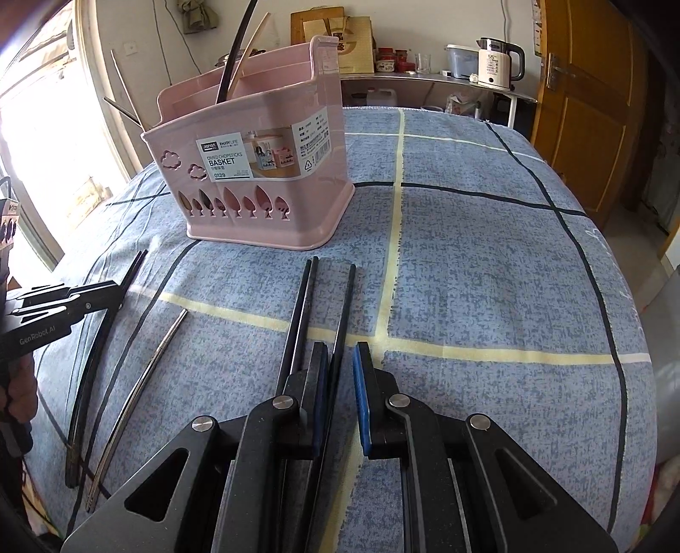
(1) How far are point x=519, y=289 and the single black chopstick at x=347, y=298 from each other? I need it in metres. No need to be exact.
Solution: I get 0.11 metres.
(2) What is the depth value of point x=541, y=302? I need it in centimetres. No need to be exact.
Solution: Close to 13 centimetres.
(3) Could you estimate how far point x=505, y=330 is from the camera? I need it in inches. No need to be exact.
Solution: 5 inches.
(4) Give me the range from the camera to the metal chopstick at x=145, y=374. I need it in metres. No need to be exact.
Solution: That's 0.13 metres.
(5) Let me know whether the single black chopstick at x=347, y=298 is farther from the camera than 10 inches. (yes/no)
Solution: no
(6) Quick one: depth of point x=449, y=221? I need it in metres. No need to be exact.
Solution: It's about 0.18 metres away.
